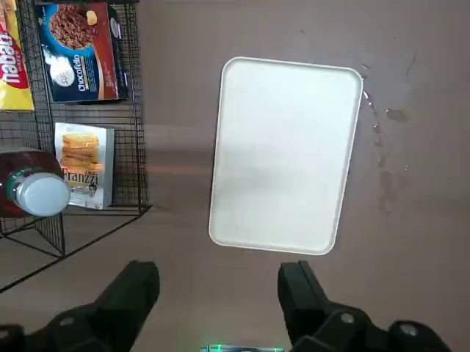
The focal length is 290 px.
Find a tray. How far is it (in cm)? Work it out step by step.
Pixel: (282, 155)
Edge pixels: (274, 250), (294, 62)
Apparent size = sqrt((294 - 274)**2 + (250 - 62)**2) = 189 px
Physical size ~ 38.2 cm
Depth = focal length * physical size / apparent size = 290 * 38.2 / 189 = 58.6 cm
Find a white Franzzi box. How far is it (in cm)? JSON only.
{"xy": [82, 166], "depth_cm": 53.2}
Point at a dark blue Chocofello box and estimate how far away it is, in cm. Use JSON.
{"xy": [79, 52], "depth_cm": 47.7}
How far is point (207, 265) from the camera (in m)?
0.62
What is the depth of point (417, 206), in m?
0.58
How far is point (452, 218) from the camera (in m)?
0.58
